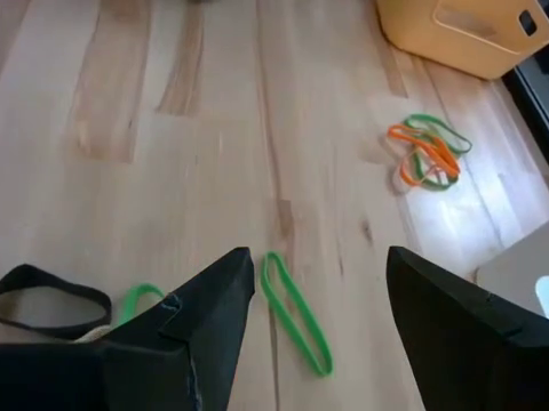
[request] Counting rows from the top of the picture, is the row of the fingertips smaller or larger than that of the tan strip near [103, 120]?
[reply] Larger.
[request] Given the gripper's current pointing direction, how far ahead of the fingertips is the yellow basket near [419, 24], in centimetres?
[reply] Around 35.6 centimetres.
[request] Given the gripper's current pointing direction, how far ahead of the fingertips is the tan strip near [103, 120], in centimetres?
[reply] Around 16.2 centimetres.
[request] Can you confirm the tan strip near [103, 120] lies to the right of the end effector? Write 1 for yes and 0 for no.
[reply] 0
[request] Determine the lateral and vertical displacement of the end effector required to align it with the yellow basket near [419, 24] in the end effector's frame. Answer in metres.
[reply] 0.129 metres to the right / 0.097 metres up.
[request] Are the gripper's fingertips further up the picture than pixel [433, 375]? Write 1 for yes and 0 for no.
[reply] 1.
